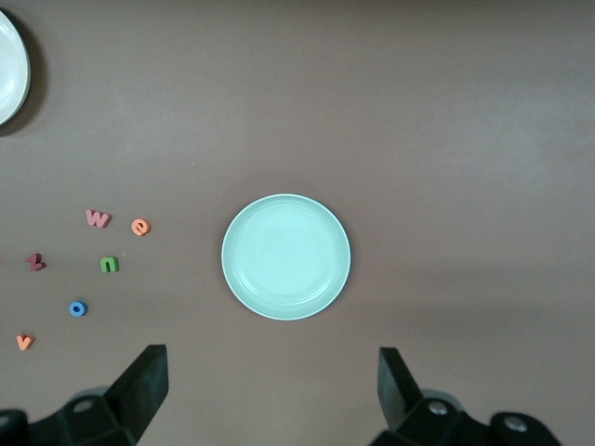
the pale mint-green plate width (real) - 20 cm.
